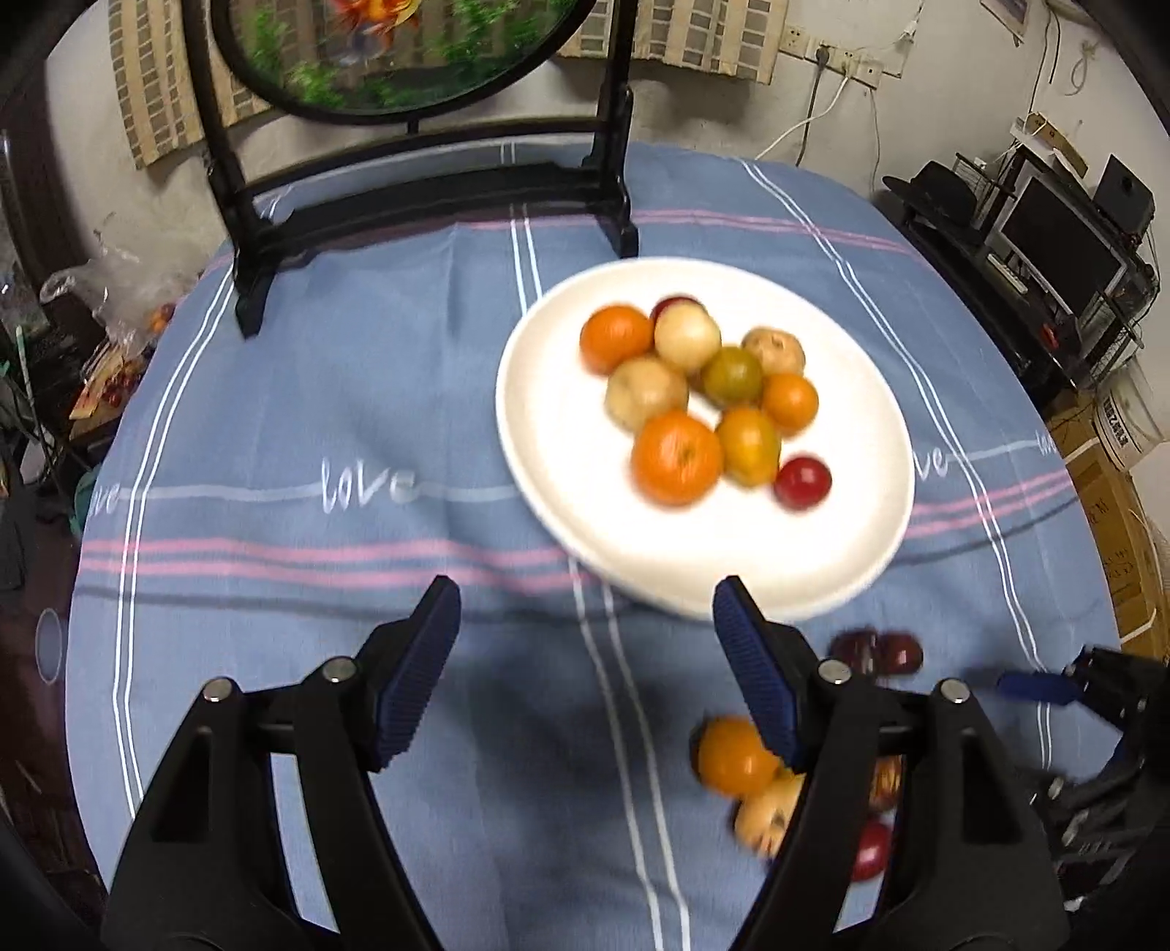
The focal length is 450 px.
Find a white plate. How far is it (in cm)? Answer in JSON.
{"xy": [806, 562], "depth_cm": 21.4}
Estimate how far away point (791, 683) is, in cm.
7.1
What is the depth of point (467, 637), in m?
0.19
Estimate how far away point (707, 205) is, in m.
0.40
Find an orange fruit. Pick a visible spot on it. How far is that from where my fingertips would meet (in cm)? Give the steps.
Where the fingertips would meet: pixel (583, 581), depth: about 13.1 cm
Orange fruit: pixel (676, 460), depth: about 20.2 cm
Forward = object depth - fingertip depth = 20.2 - 13.1 = 7.1 cm
Right of the fingertips: about 4.3 cm
Down from the fingertips: about -3.6 cm
Straight-line distance = sqrt(forward^2 + right^2 + down^2) = sqrt(7.1^2 + 4.3^2 + (-3.6)^2) = 9.0 cm
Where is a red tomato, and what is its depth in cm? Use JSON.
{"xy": [802, 483], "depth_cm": 21.4}
